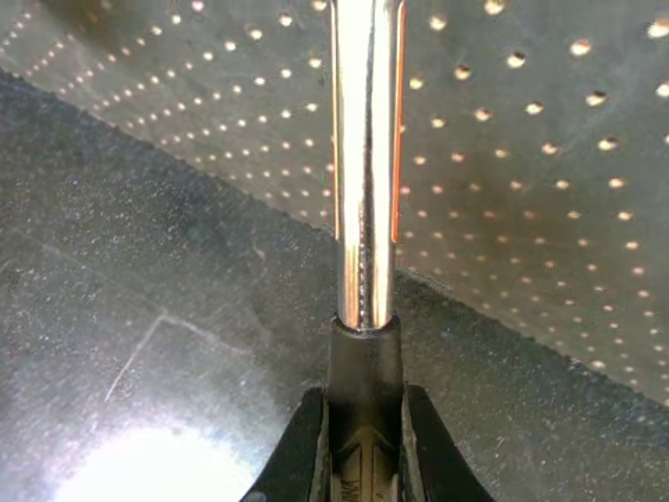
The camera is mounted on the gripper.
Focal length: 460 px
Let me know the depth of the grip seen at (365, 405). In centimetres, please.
8.7 cm
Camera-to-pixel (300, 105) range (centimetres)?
20.7 cm
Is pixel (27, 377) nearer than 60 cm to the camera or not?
yep
